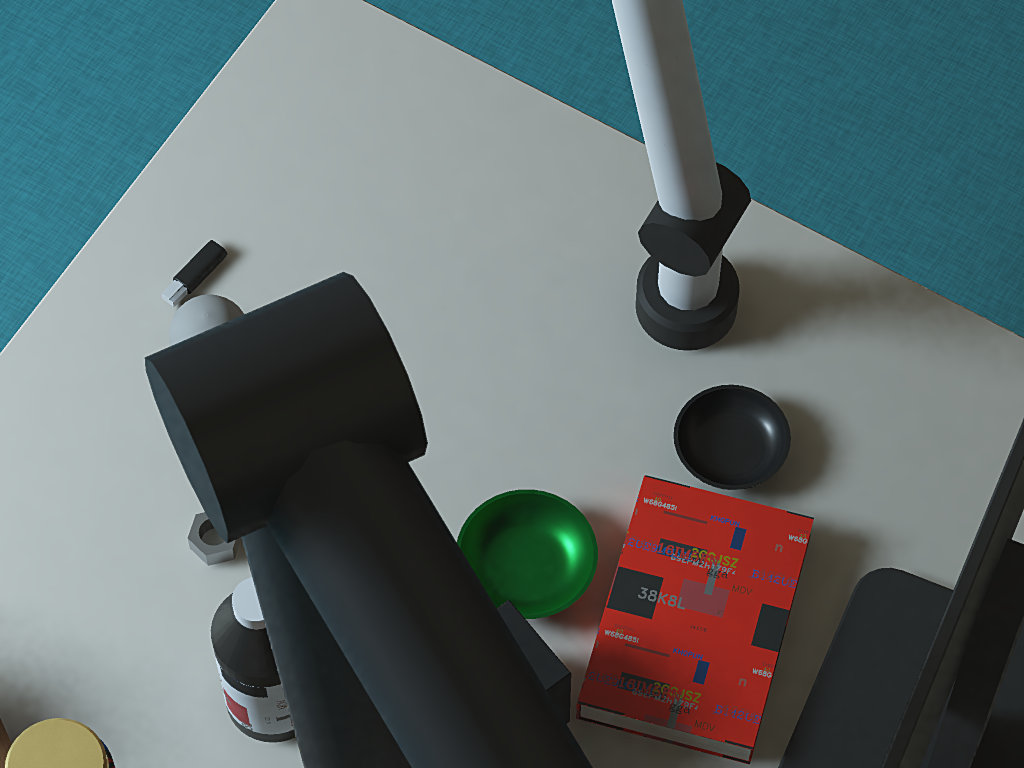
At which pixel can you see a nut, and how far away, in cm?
(206, 550), 211.3 cm

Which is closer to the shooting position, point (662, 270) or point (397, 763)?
point (397, 763)

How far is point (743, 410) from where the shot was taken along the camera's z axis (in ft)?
7.128

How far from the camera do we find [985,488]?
2.152 m

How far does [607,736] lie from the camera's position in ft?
6.785

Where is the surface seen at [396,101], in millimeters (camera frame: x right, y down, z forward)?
(-85, -208, 2300)

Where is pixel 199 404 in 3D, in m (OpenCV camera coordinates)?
(-0.138, 0.009, 1.375)

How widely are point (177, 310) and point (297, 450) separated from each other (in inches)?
31.71

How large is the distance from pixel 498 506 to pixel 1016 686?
1.206 feet

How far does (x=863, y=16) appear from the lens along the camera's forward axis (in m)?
3.197

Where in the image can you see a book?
(695, 619)

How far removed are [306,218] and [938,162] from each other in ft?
3.412

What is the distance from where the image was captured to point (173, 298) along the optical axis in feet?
7.261

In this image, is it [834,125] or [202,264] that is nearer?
[202,264]

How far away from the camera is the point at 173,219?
7.395ft

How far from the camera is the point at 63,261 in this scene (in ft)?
10.058

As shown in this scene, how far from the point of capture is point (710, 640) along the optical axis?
206.9 centimetres

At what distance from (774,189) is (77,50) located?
0.723 meters

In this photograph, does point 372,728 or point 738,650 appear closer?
point 372,728
